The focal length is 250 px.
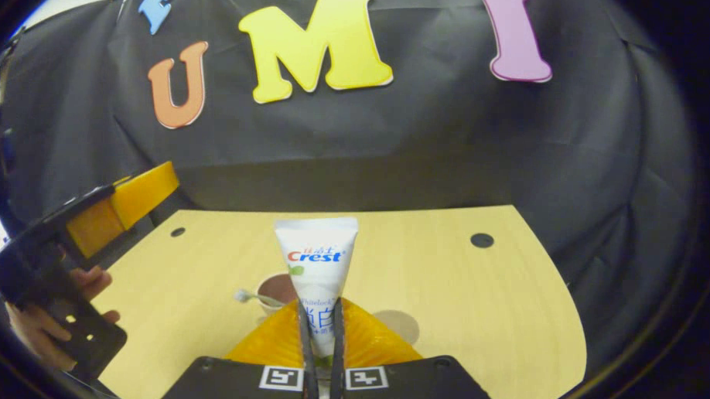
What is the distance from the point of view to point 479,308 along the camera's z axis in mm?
326

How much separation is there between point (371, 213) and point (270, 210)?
29.0 cm

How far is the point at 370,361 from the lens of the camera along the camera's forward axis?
0.079 m

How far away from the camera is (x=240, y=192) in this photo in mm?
666

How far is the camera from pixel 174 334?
285 mm

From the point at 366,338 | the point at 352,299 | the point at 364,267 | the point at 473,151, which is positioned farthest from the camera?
the point at 473,151

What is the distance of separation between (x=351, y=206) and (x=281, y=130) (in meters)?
0.283

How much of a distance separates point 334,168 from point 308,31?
38.6cm

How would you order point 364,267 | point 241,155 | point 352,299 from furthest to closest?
point 241,155 → point 364,267 → point 352,299

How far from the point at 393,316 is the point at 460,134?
0.432 meters

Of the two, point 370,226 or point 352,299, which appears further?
point 370,226

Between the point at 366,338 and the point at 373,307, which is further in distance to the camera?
the point at 373,307

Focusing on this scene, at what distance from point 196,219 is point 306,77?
1.867 feet

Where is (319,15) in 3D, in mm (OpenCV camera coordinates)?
(-67, -479, 422)

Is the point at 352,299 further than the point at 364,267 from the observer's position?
No

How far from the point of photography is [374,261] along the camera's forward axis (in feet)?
1.517

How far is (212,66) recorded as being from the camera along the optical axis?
19.93 inches

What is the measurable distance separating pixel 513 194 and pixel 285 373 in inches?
25.55

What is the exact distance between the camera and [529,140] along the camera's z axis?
0.462 m

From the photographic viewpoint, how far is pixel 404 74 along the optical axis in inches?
18.15

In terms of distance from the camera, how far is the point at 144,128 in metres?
0.625

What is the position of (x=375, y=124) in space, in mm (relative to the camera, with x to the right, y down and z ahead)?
(48, -187, 527)

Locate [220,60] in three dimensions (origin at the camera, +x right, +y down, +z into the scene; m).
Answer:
(-0.347, -0.424, 0.498)
